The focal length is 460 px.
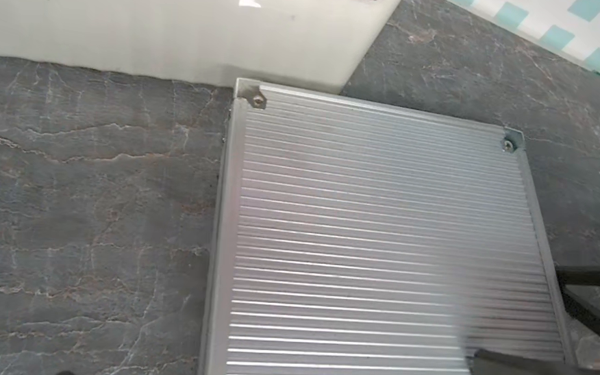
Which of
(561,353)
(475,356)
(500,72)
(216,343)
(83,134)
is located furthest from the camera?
(500,72)

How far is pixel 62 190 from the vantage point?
11.13 inches

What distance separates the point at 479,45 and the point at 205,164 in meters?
0.303

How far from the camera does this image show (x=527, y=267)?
0.294m

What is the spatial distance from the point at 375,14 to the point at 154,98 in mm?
163

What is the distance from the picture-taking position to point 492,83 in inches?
16.95

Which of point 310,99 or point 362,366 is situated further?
point 310,99

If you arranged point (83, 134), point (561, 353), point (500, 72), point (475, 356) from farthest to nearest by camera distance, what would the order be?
1. point (500, 72)
2. point (83, 134)
3. point (561, 353)
4. point (475, 356)

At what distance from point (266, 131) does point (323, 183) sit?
46 mm

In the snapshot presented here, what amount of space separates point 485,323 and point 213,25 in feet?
0.743

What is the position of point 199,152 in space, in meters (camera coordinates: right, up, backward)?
(-0.068, 0.024, -0.316)

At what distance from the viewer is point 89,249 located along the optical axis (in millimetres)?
275

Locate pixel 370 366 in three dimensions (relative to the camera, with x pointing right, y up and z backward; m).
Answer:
(0.036, -0.084, -0.243)

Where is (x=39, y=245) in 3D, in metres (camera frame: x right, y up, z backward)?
(-0.148, -0.029, -0.268)

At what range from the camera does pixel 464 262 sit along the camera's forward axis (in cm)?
28.2

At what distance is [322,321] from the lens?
0.246 metres

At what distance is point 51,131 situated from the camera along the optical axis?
0.294 metres

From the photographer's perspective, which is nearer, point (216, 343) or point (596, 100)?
point (216, 343)

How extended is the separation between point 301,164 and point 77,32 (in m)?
0.154

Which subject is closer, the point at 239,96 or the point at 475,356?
the point at 475,356

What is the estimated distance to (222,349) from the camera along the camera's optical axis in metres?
0.227

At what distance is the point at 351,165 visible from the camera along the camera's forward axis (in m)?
0.289

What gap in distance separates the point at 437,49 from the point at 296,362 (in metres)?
0.311
